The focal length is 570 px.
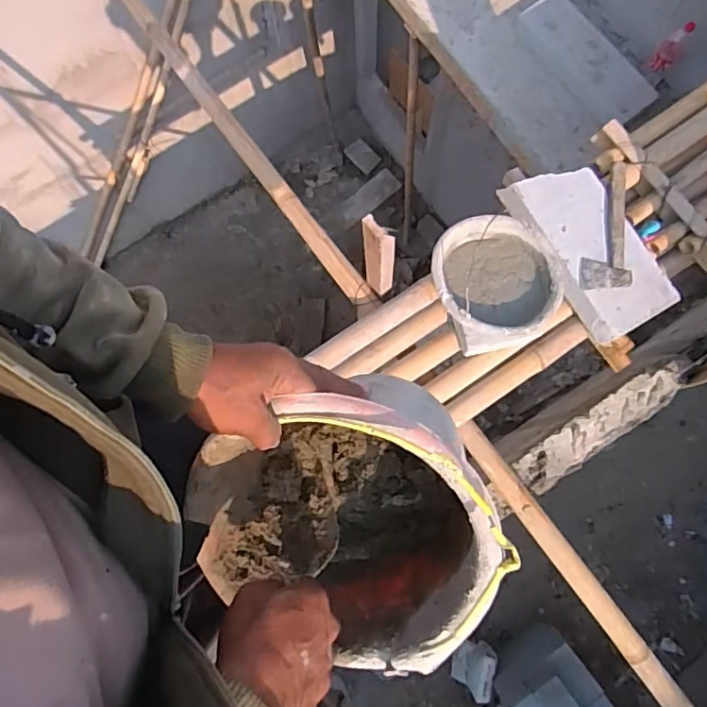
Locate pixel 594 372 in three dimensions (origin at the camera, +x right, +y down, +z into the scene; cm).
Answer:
(84.2, 6.6, 199.5)

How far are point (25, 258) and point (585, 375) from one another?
1.944 meters

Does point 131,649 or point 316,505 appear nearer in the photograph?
point 131,649

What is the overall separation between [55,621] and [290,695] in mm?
228

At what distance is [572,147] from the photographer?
2.206 metres

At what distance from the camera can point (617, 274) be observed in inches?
50.71

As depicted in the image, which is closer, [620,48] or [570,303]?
[570,303]

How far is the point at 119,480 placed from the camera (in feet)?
1.023

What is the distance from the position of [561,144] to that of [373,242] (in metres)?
1.455

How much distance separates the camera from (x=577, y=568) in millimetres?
1347

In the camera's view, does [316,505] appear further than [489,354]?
No

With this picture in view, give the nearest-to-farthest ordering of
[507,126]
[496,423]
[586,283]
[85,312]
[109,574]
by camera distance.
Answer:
[109,574], [85,312], [586,283], [496,423], [507,126]

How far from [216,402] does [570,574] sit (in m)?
1.195

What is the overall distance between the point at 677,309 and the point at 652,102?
31.03 inches

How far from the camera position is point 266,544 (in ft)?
2.023

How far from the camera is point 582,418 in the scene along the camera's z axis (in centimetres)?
144.1

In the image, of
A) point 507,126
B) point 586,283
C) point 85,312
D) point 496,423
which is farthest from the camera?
point 507,126

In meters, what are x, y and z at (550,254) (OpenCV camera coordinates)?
(0.399, -0.201, 1.155)

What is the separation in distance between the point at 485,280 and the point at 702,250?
59.6 centimetres

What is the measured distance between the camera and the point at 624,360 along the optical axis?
55.32 inches

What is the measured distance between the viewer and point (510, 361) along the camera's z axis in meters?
1.354

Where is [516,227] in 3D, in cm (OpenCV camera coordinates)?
(33.8, -26.2, 118.2)

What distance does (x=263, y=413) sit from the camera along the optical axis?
1.443 ft
